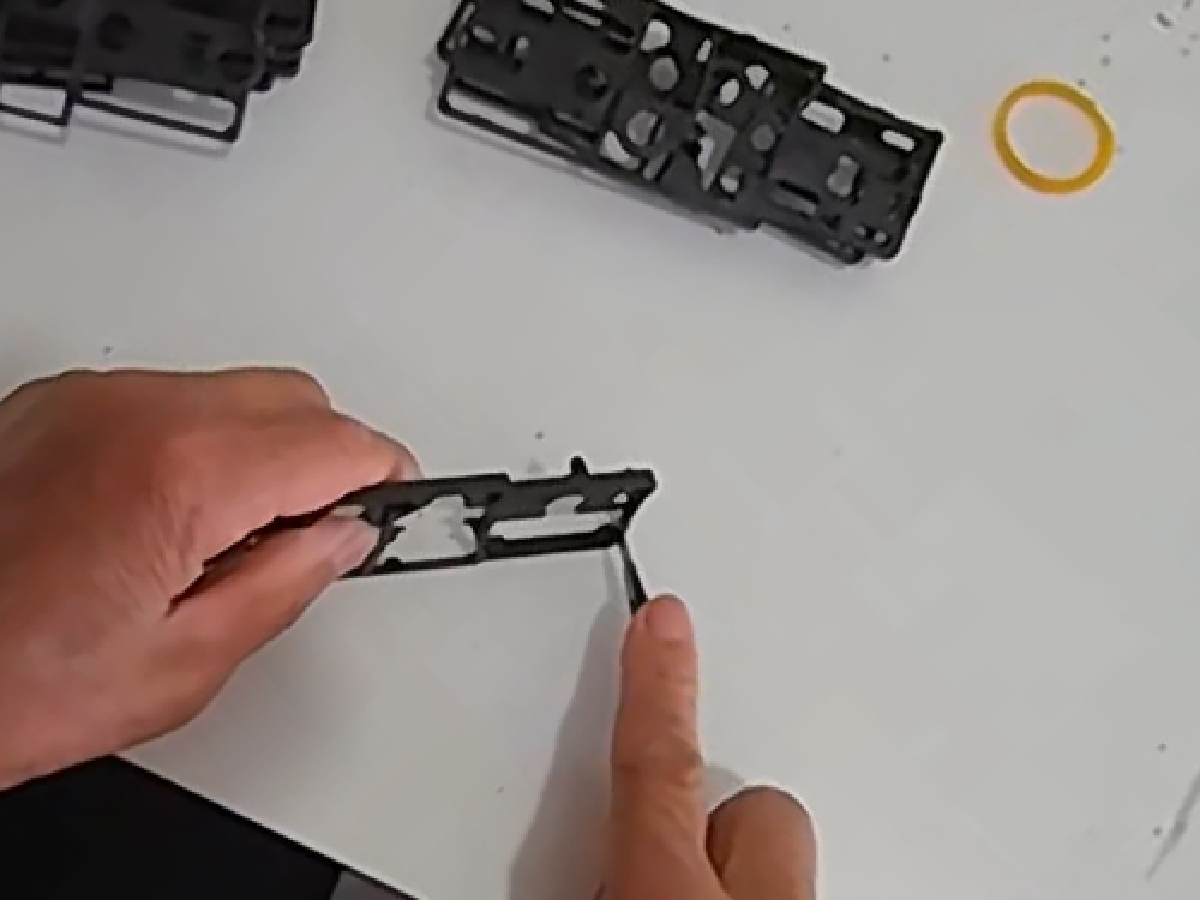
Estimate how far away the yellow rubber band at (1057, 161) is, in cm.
36.5
